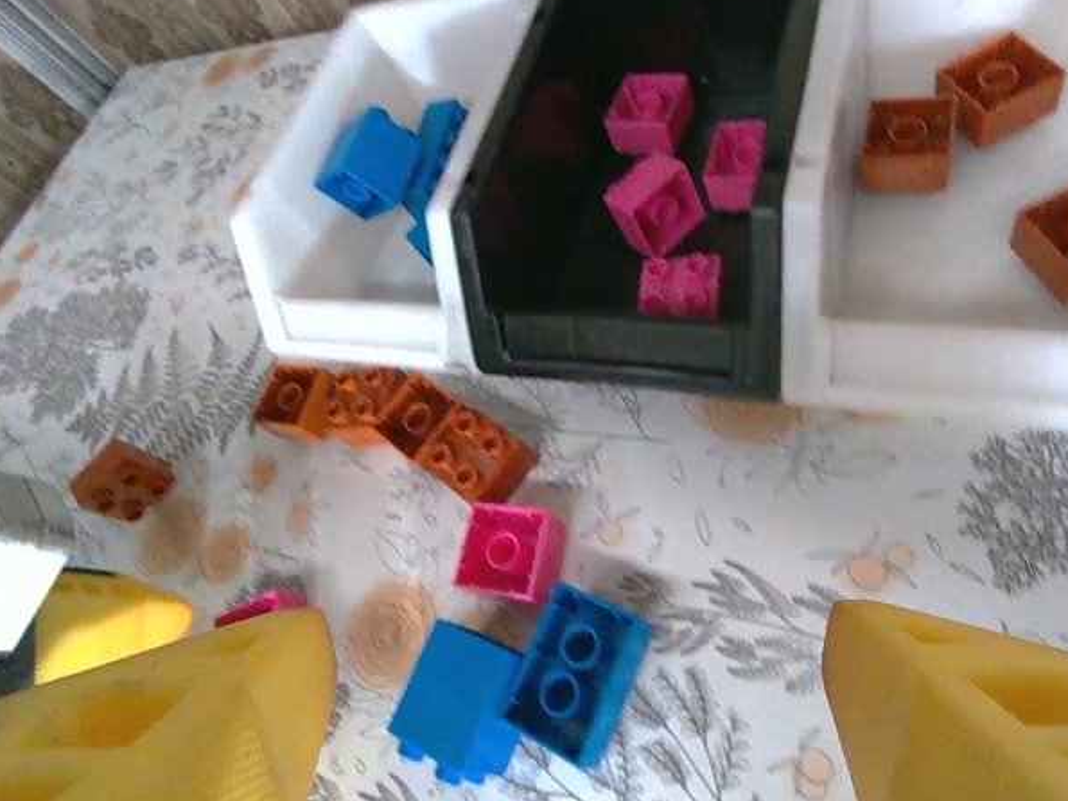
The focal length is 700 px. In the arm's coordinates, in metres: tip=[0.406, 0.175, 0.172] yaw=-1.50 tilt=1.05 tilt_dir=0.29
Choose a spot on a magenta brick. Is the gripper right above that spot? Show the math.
Magenta brick: at (650, 112)
Going straight down, the gripper lands at: (760, 737)
Error right in the picture ≈ -0.002 m
Error up in the picture ≈ 0.254 m
Picture right, in the arm's axes = (cos(yaw), sin(yaw)) = (cos(-1.50), sin(-1.50)) = (0.071, -0.997)
Picture up, in the arm's axes = (-sin(yaw), cos(yaw)) = (0.997, 0.071)
Move = error right × picture right + error up × picture up = -0.002 × (0.071, -0.997) + 0.254 × (0.997, 0.071) = (0.253, 0.020) m
Target = tip + move = (0.406, 0.175) + (0.253, 0.020) = (0.659, 0.195) m
Distance to move = √(0.253² + 0.020²) = 0.254 m
Lined up (within 0.02 m)? 0.254 ≥ 0.02, so no
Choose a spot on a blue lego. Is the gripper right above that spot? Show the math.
Blue lego: at (584, 660)
Going straight down, the gripper lands at: (760, 737)
Error right in the picture ≈ -0.050 m
Error up in the picture ≈ 0.025 m
Picture right, in the arm's axes = (cos(yaw), sin(yaw)) = (cos(-1.50), sin(-1.50)) = (0.071, -0.997)
Picture up, in the arm's axes = (-sin(yaw), cos(yaw)) = (0.997, 0.071)
Move = error right × picture right + error up × picture up = -0.050 × (0.071, -0.997) + 0.025 × (0.997, 0.071) = (0.021, 0.052) m
Target = tip + move = (0.406, 0.175) + (0.021, 0.052) = (0.427, 0.227) m
Distance to move = √(0.021² + 0.052²) = 0.056 m
Lined up (within 0.02 m)? 0.056 ≥ 0.02, so no
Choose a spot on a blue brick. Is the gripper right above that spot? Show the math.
Blue brick: at (372, 162)
Going straight down, the gripper lands at: (760, 737)
Error right in the picture ≈ -0.131 m
Error up in the picture ≈ 0.245 m
Picture right, in the arm's axes = (cos(yaw), sin(yaw)) = (cos(-1.50), sin(-1.50)) = (0.071, -0.997)
Picture up, in the arm's axes = (-sin(yaw), cos(yaw)) = (0.997, 0.071)
Move = error right × picture right + error up × picture up = -0.131 × (0.071, -0.997) + 0.245 × (0.997, 0.071) = (0.235, 0.148) m
Target = tip + move = (0.406, 0.175) + (0.235, 0.148) = (0.641, 0.323) m
Distance to move = √(0.235² + 0.148²) = 0.278 m
Lined up (within 0.02 m)? 0.278 ≥ 0.02, so no
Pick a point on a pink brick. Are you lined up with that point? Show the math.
Pink brick: at (656, 202)
Going straight down, the gripper lands at: (760, 737)
Error right in the picture ≈ -0.005 m
Error up in the picture ≈ 0.198 m
Picture right, in the arm's axes = (cos(yaw), sin(yaw)) = (cos(-1.50), sin(-1.50)) = (0.071, -0.997)
Picture up, in the arm's axes = (-sin(yaw), cos(yaw)) = (0.997, 0.071)
Move = error right × picture right + error up × picture up = -0.005 × (0.071, -0.997) + 0.198 × (0.997, 0.071) = (0.197, 0.019) m
Target = tip + move = (0.406, 0.175) + (0.197, 0.019) = (0.603, 0.194) m
Distance to move = √(0.197² + 0.019²) = 0.198 m
Lined up (within 0.02 m)? 0.198 ≥ 0.02, so no
